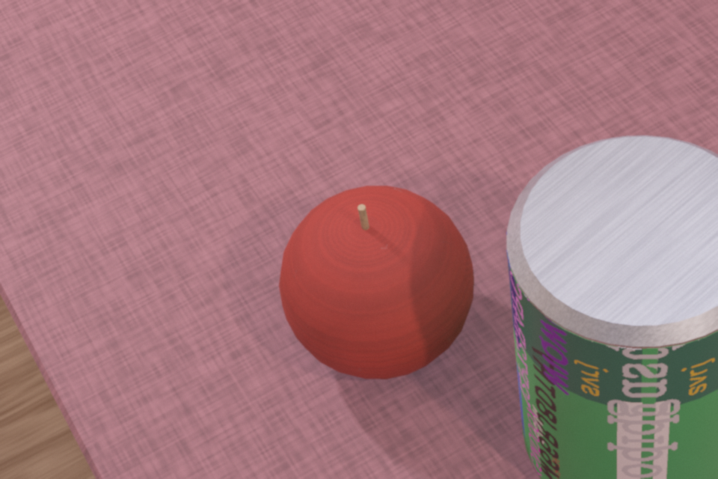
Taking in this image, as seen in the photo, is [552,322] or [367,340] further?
[367,340]

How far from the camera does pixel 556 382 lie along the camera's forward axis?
0.442 meters

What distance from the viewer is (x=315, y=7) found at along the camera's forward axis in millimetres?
659

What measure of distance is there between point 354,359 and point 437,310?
3.2 cm

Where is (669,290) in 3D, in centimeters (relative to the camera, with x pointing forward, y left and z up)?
(41.5, -8.3, -1.4)

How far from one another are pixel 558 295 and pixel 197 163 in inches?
9.11

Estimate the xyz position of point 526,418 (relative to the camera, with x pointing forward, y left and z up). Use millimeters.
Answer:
(489, -53, -56)

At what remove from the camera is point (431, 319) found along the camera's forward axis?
1.650 feet

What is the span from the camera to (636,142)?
44.7 centimetres

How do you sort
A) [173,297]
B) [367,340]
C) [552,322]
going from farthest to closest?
1. [173,297]
2. [367,340]
3. [552,322]

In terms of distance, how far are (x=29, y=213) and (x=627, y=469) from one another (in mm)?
267

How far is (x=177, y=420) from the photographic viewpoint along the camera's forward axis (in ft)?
1.774

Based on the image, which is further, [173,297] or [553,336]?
[173,297]

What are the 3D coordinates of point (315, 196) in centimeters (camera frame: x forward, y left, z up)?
(59.5, 1.7, 1.6)

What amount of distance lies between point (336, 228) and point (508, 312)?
8.0cm

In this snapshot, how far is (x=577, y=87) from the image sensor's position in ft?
2.007

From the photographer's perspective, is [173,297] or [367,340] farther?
[173,297]

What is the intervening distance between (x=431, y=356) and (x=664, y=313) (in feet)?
0.396

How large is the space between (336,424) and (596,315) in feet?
0.475

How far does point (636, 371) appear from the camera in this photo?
419 mm

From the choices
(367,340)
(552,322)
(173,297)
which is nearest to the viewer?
(552,322)

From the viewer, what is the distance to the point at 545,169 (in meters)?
0.448

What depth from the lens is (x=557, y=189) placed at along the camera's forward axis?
17.34 inches
